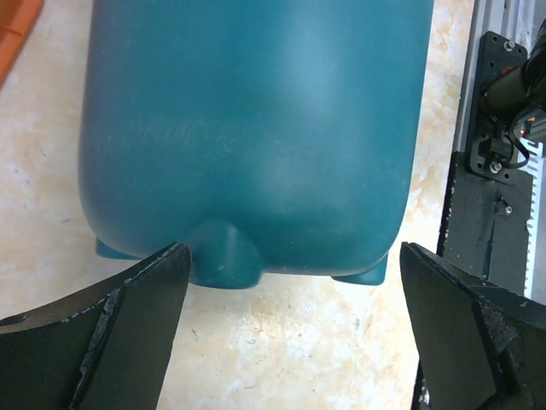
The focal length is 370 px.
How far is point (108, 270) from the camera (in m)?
0.312
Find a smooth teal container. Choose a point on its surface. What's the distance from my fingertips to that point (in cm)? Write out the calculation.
Where the fingertips would meet: at (293, 253), depth ≈ 14.9 cm
Smooth teal container: at (253, 94), depth ≈ 16.2 cm
Ahead = object depth − fingertip depth = 16.2 − 14.9 = 1.3 cm
Right of the fingertips ≈ -1.7 cm
Down from the fingertips ≈ -6.8 cm
Straight-line distance = √(ahead² + right² + down²) = √(1.3² + (-1.7)² + (-6.8)²) = 7.1 cm
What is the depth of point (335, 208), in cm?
17.5
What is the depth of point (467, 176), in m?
0.436
